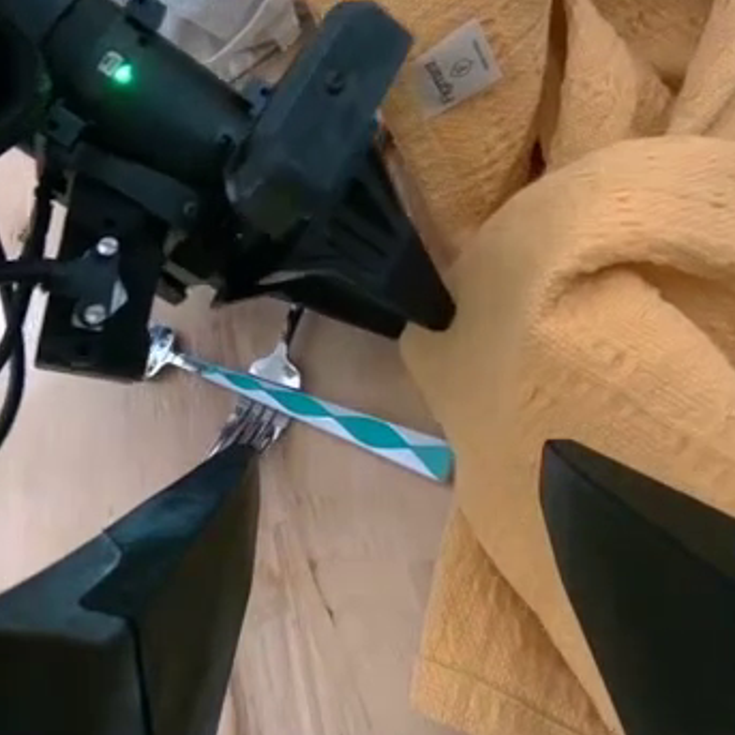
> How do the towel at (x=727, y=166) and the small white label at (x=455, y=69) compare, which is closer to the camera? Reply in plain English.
In this photo, of the towel at (x=727, y=166) and the small white label at (x=455, y=69), the one closer to the camera is the towel.
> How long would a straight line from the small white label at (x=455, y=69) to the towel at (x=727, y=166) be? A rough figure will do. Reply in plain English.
The real-world distance between the small white label at (x=455, y=69) and the towel at (x=727, y=166) is approximately 4 inches.
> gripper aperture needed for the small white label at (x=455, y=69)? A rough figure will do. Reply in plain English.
The width of the small white label at (x=455, y=69) is 1 inch.
